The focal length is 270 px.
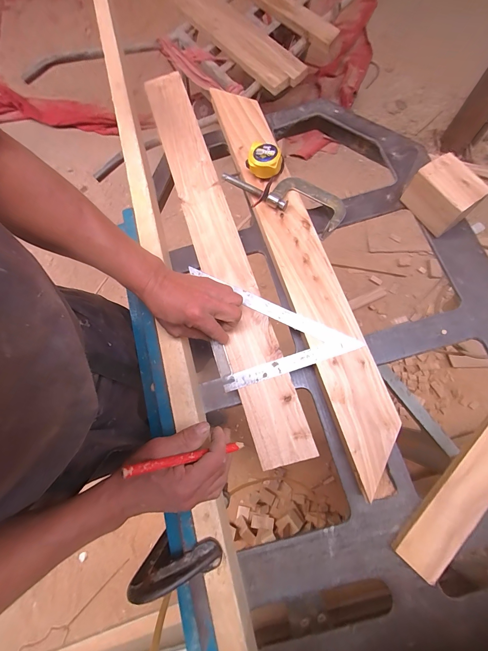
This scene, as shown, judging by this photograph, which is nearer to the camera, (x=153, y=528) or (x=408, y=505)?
(x=408, y=505)

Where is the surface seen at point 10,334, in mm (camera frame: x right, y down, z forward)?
(-181, 7, 210)

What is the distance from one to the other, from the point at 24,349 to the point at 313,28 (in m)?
1.847

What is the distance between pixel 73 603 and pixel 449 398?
1.615 metres

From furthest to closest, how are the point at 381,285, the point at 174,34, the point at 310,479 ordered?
the point at 174,34 > the point at 381,285 > the point at 310,479

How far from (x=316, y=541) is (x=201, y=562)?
0.522 feet

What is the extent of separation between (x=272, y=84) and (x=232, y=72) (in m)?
0.320

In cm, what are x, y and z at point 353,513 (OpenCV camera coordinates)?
(15.3, 26.2, 37.8)

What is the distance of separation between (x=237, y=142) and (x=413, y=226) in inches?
45.24

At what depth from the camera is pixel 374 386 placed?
14.95 inches

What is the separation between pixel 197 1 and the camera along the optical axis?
59.13 inches

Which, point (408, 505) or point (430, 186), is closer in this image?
point (408, 505)

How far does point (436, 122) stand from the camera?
1.557m

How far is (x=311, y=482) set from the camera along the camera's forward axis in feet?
3.454

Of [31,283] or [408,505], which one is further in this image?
[408,505]

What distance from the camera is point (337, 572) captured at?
359 millimetres

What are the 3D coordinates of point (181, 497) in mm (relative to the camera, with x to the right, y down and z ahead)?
(-66, 182, 287)

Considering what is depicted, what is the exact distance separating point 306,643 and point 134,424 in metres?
0.375

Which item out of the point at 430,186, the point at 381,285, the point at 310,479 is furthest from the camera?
the point at 381,285

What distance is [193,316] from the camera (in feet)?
1.155

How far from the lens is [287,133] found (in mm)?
613

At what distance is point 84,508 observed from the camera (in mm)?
277

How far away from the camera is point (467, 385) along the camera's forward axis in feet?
3.643
